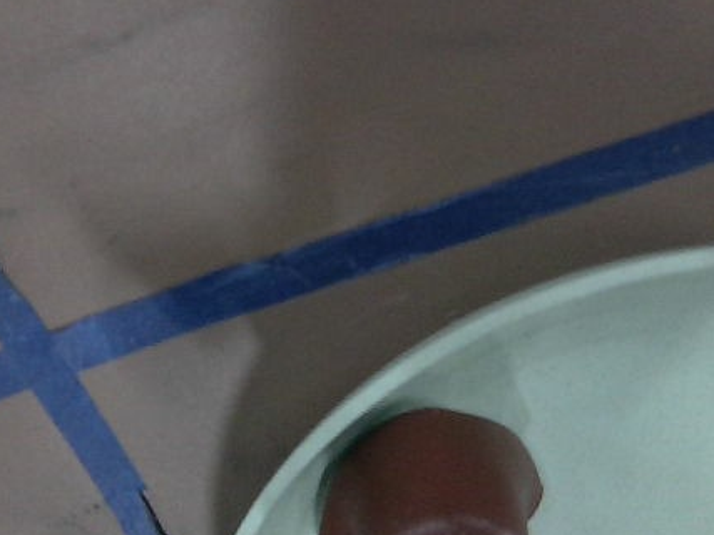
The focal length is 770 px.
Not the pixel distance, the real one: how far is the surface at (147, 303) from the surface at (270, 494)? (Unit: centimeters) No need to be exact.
Just about 4 centimeters.

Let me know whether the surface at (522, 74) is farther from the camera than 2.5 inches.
Yes.

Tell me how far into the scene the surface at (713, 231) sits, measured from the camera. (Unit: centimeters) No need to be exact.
Somewhere near 15 centimeters.

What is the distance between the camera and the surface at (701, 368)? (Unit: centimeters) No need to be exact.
Its depth is about 16 centimeters.

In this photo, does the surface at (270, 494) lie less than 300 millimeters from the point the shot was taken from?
Yes.

